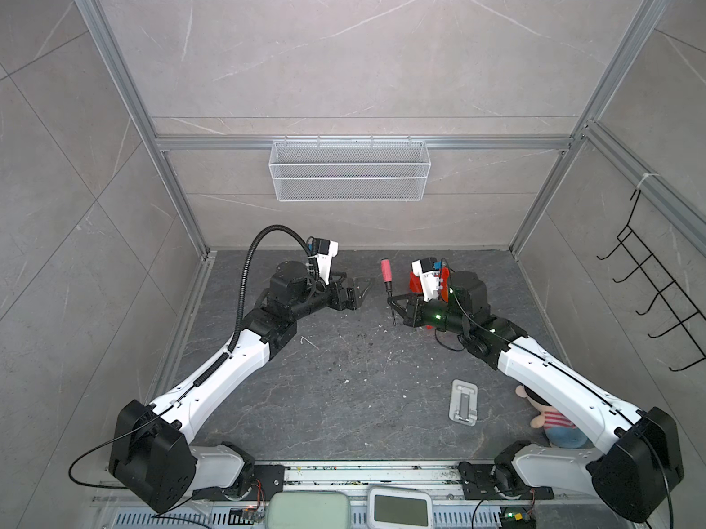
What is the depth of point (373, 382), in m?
0.910
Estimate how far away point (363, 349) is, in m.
0.969
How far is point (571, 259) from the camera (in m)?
0.992
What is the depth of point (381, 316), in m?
1.049
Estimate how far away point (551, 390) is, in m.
0.486
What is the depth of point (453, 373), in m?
0.931
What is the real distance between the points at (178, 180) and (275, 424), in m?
0.798
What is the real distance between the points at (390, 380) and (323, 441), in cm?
23.8
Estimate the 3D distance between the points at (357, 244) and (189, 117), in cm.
68.0
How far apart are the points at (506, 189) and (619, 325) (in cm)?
51.4
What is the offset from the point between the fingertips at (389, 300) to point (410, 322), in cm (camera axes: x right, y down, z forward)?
3.1, 3.9, -9.5
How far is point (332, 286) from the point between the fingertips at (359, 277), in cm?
10.8
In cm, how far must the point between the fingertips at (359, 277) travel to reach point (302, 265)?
18.4
